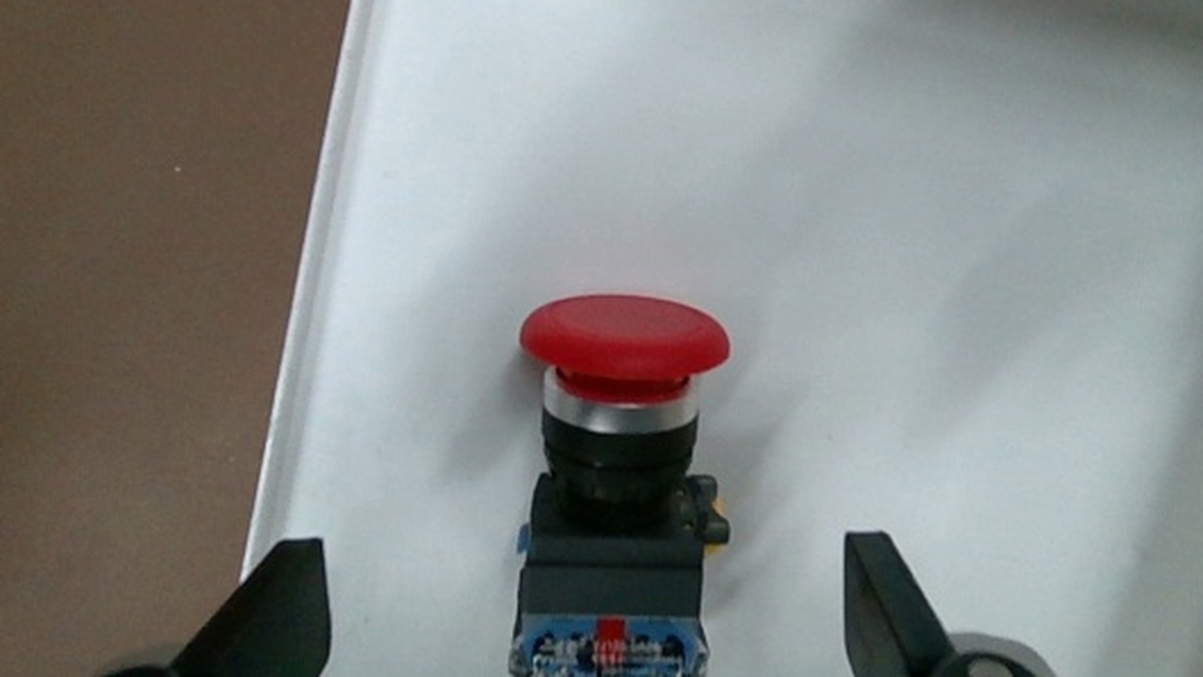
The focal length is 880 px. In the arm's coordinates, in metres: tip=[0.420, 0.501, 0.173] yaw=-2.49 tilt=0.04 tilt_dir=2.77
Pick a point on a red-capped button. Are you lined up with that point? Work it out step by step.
Red-capped button: pixel (618, 516)
Spot straight below the gripper: (585, 550)
Offset right in the image ≈ 0.006 m
Offset up in the image ≈ 0.009 m
Image right, in the arm's axes = (cos(yaw), sin(yaw)) = (cos(-2.49), sin(-2.49)) = (-0.795, -0.606)
Image up, in the arm's axes = (-sin(yaw), cos(yaw)) = (0.606, -0.795)
Move = offset right × image right + offset up × image up = 0.006 × (-0.795, -0.606) + 0.009 × (0.606, -0.795) = (0.001, -0.011) m
Goal = tip + move = (0.420, 0.501) + (0.001, -0.011) = (0.421, 0.490) m
Length of the move = √(0.001² + (-0.011)²) = 0.011 m
Lined up (within 0.02 m)? 0.011 < 0.02, so yes
